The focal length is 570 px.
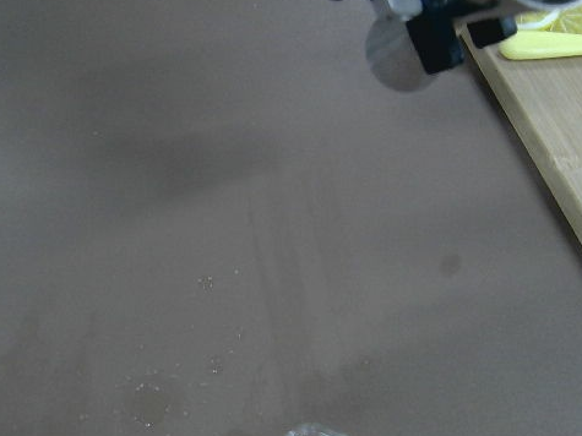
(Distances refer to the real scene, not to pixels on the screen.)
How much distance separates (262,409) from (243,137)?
0.188 m

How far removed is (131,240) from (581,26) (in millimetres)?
360

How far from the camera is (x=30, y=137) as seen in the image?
395 mm

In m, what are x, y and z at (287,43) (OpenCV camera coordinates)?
(-0.003, -0.135, 0.446)

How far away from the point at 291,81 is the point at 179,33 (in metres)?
0.098

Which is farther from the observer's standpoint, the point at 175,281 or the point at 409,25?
the point at 175,281

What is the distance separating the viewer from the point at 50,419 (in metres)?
0.309

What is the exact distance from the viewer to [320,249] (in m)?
0.366

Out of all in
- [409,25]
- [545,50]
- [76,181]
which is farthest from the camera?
[545,50]

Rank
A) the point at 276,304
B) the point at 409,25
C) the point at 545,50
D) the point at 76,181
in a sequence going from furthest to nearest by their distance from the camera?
the point at 545,50 → the point at 76,181 → the point at 276,304 → the point at 409,25

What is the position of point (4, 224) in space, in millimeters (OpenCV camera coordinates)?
(-188, 4, 364)

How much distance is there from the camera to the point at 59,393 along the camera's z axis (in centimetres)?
31.6

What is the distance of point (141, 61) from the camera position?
43.1 centimetres

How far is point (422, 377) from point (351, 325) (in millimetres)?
51

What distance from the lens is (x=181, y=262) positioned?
35.7cm

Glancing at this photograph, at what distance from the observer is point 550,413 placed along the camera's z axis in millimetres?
325

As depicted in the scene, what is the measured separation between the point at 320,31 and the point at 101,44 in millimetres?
171

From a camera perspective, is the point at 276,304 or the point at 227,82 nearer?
the point at 276,304

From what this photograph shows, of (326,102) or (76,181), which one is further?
(326,102)

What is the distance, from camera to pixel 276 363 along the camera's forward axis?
1.085 feet

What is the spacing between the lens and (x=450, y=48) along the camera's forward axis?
0.251m

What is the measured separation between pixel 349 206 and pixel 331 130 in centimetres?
6.2

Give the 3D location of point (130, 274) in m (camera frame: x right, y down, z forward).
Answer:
(-0.101, 0.036, 0.352)
